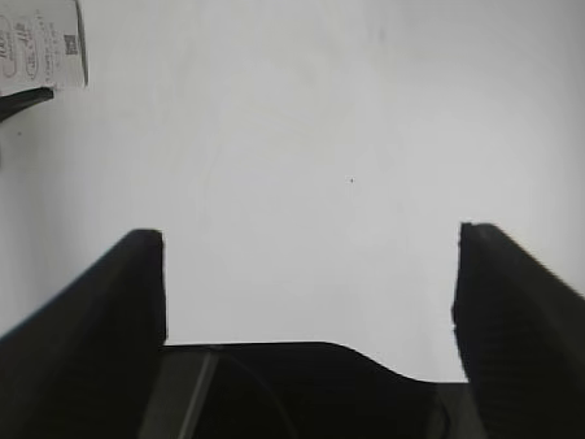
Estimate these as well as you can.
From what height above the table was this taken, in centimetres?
It's 32.1 centimetres up.
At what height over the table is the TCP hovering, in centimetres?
The drop is 21.3 centimetres.
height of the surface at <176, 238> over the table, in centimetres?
It's 0.0 centimetres up.
